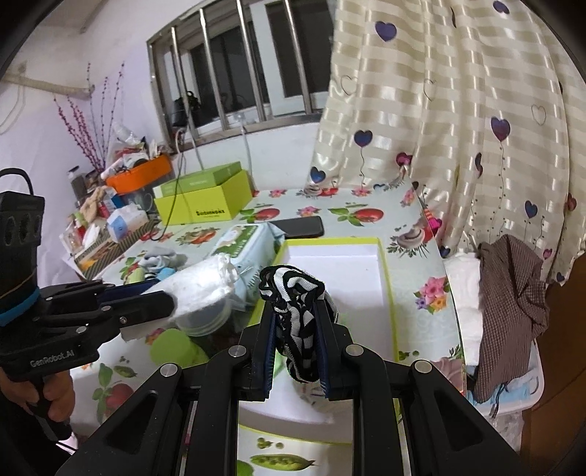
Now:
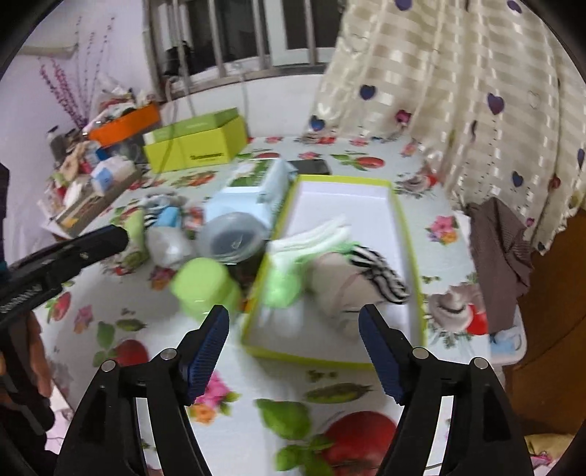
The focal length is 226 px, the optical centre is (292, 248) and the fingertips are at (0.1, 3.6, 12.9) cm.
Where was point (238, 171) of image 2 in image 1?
[223, 238]
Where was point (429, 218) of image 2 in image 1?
[420, 280]
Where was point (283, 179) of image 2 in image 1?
[266, 247]
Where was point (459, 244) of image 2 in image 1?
[447, 311]
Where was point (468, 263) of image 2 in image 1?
[454, 334]
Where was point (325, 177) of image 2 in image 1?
[311, 241]
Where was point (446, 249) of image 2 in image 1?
[433, 318]
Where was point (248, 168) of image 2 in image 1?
[232, 235]
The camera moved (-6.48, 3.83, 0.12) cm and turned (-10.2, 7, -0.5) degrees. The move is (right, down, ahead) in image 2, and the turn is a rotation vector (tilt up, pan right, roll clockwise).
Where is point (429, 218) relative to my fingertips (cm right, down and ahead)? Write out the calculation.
Same point in image 1: (420, 280)
Lens distortion: too large to triangulate
Depth ≈ 28.6 cm
Right of the camera ≈ 20.1 cm
Down from the camera ≈ -4.5 cm
Offset = (right, down, depth) - fingertips = (20.1, -4.5, 28.6) - (0.1, 3.6, 12.9) = (20.0, -8.1, 15.7) cm
Between the fingers? no
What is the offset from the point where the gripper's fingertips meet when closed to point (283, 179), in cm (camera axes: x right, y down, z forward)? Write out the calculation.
Same point in image 1: (266, 247)
Lens distortion: small
Without the rotation = (266, 247) rotated by (10.2, -7, 0.5) degrees = (237, 205)
Disparity in x = 237 - 283 = -46 px
Pixels from centre = 237 - 292 = -55 px
Depth = (focal length · move right - pixels from centre · move ahead) / disparity = (226 · (-6.48) - (-55) · 0.12) / (-46) = (-1464.48 - (-6.6)) / (-46) = -1457.88 / (-46) = 31.7 cm
Right of the camera ≈ -1.3 cm
Down from the camera ≈ -10.0 cm
Offset = (right, down, depth) - fingertips = (-1.3, -10.0, 31.7) - (0.1, 3.6, 12.9) = (-1.4, -13.6, 18.8) cm
Between the fingers? no
